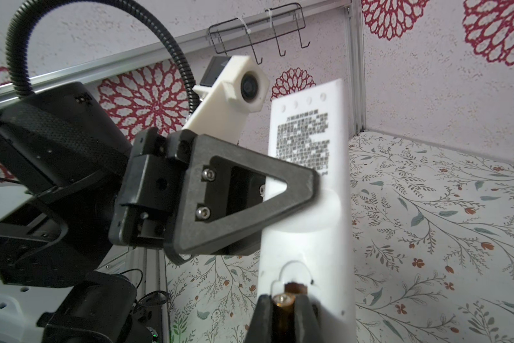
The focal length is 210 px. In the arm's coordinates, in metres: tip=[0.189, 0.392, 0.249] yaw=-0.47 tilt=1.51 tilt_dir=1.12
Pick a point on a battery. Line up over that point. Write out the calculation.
Battery: pixel (286, 318)
Going straight down, the gripper lands at: (282, 307)
Offset right in the picture ≈ 0.004 m
Offset up in the picture ≈ -0.008 m
Picture right, in the arm's axes = (cos(yaw), sin(yaw)) = (cos(-0.47), sin(-0.47)) = (0.892, -0.453)
Picture up, in the arm's axes = (-sin(yaw), cos(yaw)) = (0.453, 0.892)
Move = offset right × picture right + offset up × picture up = 0.004 × (0.892, -0.453) + (-0.008) × (0.453, 0.892) = (0.000, -0.009) m
New position = tip + move = (0.189, 0.392) + (0.000, -0.009) = (0.189, 0.383) m
Length of the move = √(0.000² + (-0.009)²) = 0.009 m
Lined up to begin with (within 0.02 m)? 0.009 < 0.02, so yes
